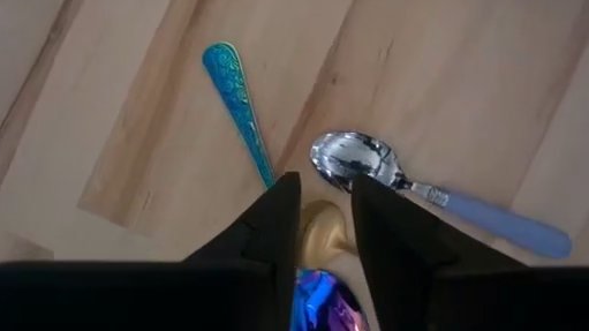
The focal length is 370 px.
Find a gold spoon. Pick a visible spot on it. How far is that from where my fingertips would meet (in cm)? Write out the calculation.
Where the fingertips would meet: at (331, 193), depth ≈ 11.0 cm
Gold spoon: at (322, 231), depth ≈ 20.8 cm
Ahead = object depth - fingertip depth = 20.8 - 11.0 = 9.8 cm
Right of the fingertips ≈ 0.4 cm
Down from the fingertips ≈ 3.8 cm
Straight-line distance = √(ahead² + right² + down²) = √(9.8² + 0.4² + 3.8²) = 10.5 cm
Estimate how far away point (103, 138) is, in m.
0.205
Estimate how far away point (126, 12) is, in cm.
20.3
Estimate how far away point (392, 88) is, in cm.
21.6
